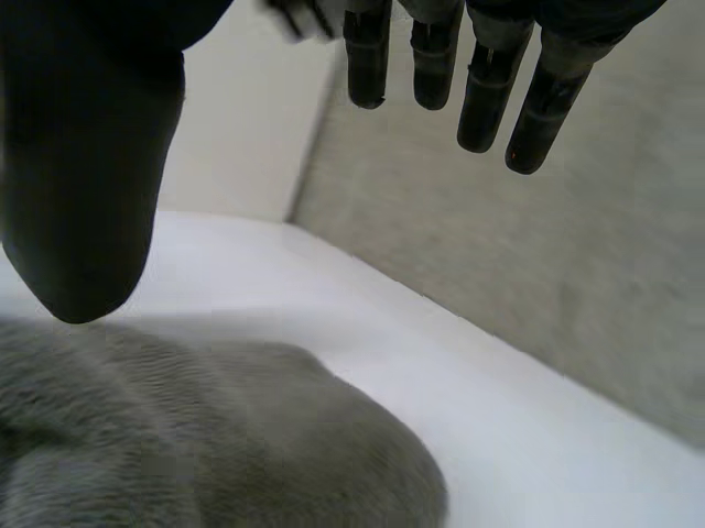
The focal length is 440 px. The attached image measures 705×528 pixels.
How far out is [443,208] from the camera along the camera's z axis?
2.468ft

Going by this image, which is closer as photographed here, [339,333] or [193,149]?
[339,333]

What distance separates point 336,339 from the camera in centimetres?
48.3

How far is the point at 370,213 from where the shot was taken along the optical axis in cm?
85.3

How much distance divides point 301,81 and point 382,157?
9.03 inches

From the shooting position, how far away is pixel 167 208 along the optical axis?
2.526 feet

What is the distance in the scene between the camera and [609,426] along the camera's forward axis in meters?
0.504

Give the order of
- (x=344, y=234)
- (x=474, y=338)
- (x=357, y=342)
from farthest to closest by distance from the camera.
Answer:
(x=344, y=234) → (x=474, y=338) → (x=357, y=342)

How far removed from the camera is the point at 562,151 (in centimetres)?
62.9

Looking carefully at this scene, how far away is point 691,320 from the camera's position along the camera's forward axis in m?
0.529

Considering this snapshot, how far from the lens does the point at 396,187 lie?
81.7 centimetres

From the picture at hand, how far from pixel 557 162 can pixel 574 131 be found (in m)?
0.047

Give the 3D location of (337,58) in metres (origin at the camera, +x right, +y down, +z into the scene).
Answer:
(-0.023, -0.426, 0.913)

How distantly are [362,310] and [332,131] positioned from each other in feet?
1.565

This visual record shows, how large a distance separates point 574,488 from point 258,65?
0.777 m

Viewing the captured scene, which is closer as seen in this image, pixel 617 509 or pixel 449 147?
pixel 617 509

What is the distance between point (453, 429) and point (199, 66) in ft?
2.188

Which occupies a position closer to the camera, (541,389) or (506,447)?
(506,447)

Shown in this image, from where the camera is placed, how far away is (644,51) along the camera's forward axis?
1.858 ft

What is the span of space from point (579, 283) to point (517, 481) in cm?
36.3

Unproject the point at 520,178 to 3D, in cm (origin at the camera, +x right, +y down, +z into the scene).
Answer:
(26.5, -12.6, 66.8)

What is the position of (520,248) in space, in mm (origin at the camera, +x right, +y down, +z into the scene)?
(264, -19, 665)

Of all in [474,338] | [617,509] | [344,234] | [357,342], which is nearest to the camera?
[617,509]
